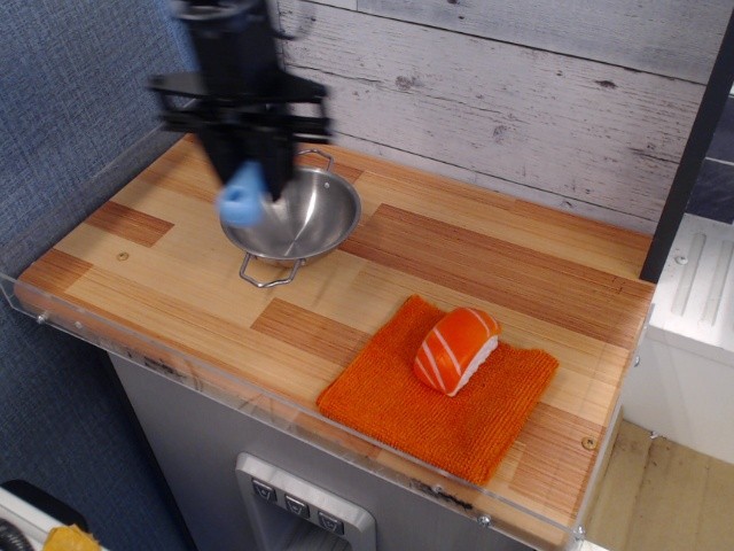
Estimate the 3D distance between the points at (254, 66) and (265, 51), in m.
0.02
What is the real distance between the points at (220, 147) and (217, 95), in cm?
3.1
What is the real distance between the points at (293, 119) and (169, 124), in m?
0.07
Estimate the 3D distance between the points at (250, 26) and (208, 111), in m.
0.06
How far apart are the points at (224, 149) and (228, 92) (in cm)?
3.8
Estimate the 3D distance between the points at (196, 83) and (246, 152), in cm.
5.3
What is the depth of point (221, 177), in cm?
39.9
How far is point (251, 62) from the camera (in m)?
0.35
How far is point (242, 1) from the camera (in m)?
0.33
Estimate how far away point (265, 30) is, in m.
0.36
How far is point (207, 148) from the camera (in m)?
0.39
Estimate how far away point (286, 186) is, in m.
0.39
